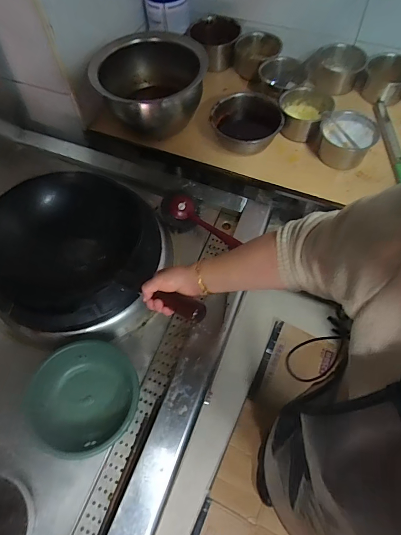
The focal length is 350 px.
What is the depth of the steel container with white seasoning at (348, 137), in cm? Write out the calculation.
Endpoints: (319, 138), (379, 138)
Actual size ≈ 14.6 cm
Size in pixels = 379 - 319 = 60 px
Distance from the camera = focal length · actual size / size in pixels = 350 · 14.6 / 60 = 85.2 cm
